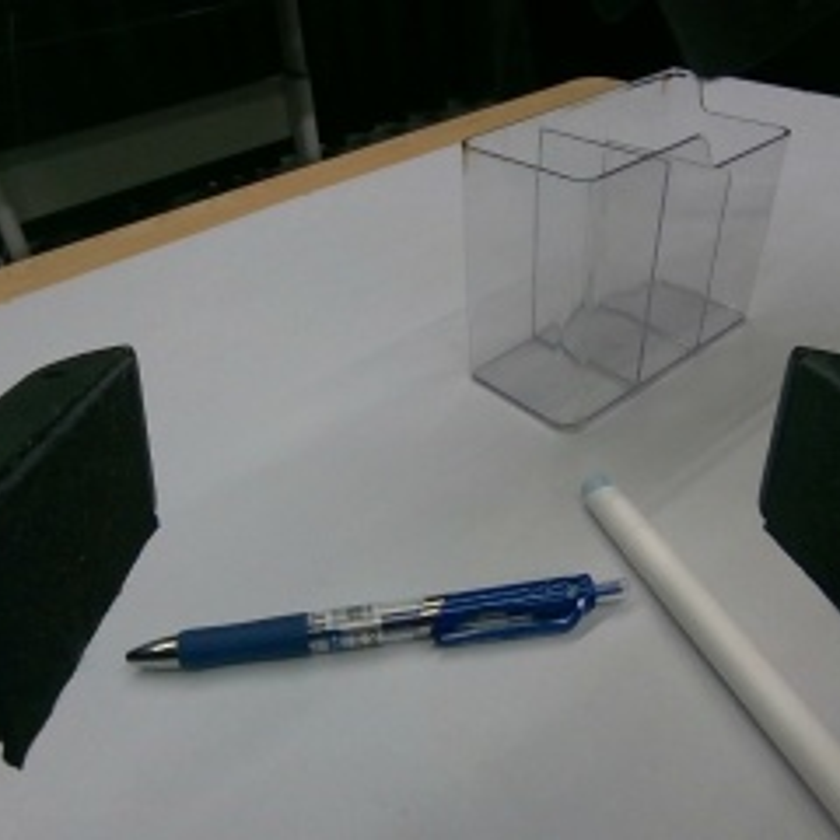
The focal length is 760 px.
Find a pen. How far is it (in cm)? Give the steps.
Pixel: (383, 624)
Opposite edges: (135, 664), (620, 596)
Size in pixels = sqrt((620 - 135)^2 + (664 - 596)^2) = 490 px
True size ≈ 14.9 cm
Distance from the camera = focal length * true size / size in pixels = 760 * 14.9 / 490 = 23.1 cm
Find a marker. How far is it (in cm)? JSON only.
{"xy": [733, 659], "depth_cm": 20.4}
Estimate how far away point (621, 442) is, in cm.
29.4
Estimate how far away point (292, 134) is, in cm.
204.2
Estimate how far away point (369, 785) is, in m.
0.195
